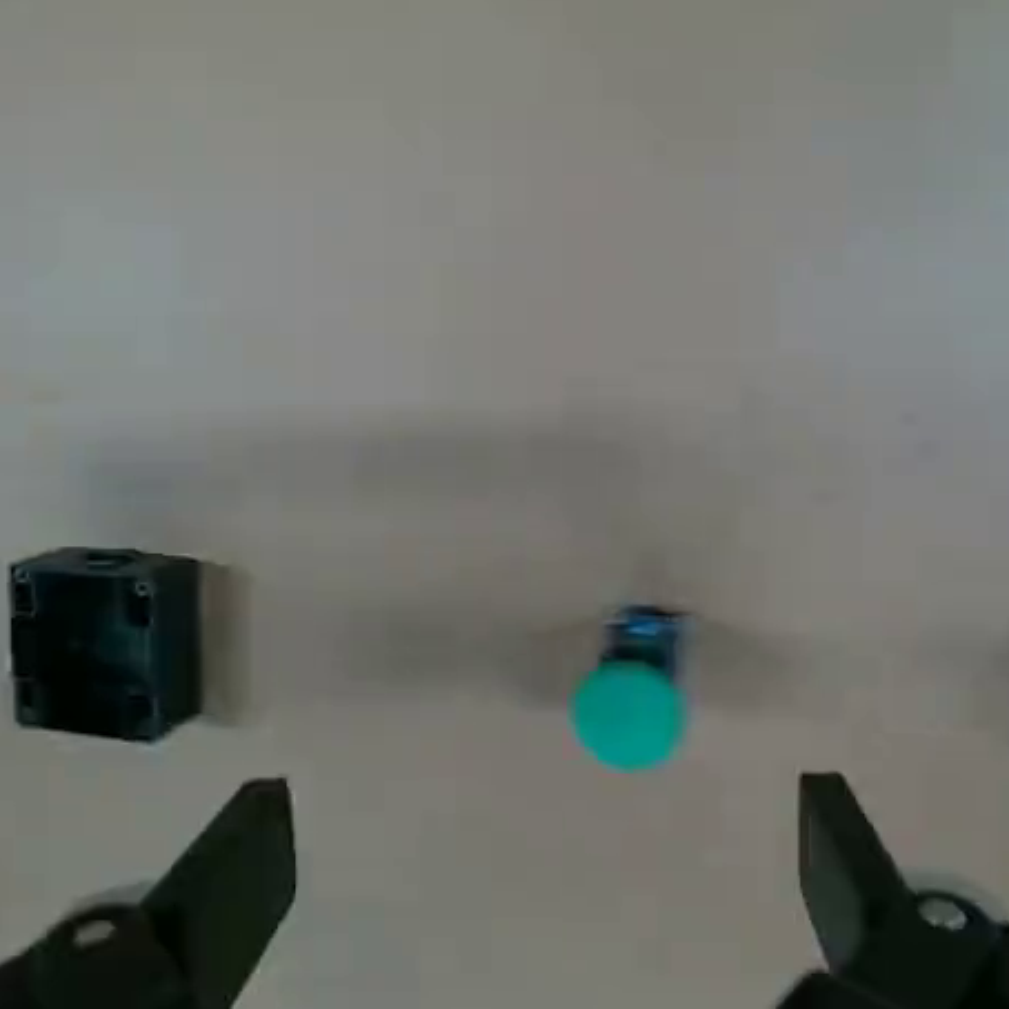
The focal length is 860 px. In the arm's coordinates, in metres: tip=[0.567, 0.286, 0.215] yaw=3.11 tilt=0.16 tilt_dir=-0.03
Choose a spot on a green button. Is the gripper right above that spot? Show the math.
Green button: at (630, 710)
Where the gripper would land: (660, 553)
Offset right in the picture ≈ -0.003 m
Offset up in the picture ≈ -0.039 m
Picture right, in the arm's axes = (cos(yaw), sin(yaw)) = (cos(3.11), sin(3.11)) = (-1.000, 0.032)
Picture up, in the arm's axes = (-sin(yaw), cos(yaw)) = (-0.032, -1.000)
Move = offset right * picture right + offset up * picture up = -0.003 * (-1.000, 0.032) + (-0.039) * (-0.032, -1.000) = (0.004, 0.039) m
Goal = tip + move = (0.567, 0.286) + (0.004, 0.039) = (0.571, 0.325) m
Length of the move = sqrt(0.004^2 + 0.039^2) = 0.039 m
Lined up (within 0.02 m)? 0.039 >= 0.02, so no
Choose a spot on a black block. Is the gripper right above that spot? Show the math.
Black block: at (105, 636)
Where the gripper would land: (660, 553)
Offset right in the picture ≈ -0.237 m
Offset up in the picture ≈ -0.037 m
Picture right, in the arm's axes = (cos(yaw), sin(yaw)) = (cos(3.11), sin(3.11)) = (-1.000, 0.032)
Picture up, in the arm's axes = (-sin(yaw), cos(yaw)) = (-0.032, -1.000)
Move = offset right * picture right + offset up * picture up = -0.237 * (-1.000, 0.032) + (-0.037) * (-0.032, -1.000) = (0.238, 0.029) m
Goal = tip + move = (0.567, 0.286) + (0.238, 0.029) = (0.805, 0.315) m
Length of the move = sqrt(0.238^2 + 0.029^2) = 0.240 m
Lined up (within 0.02 m)? 0.240 >= 0.02, so no
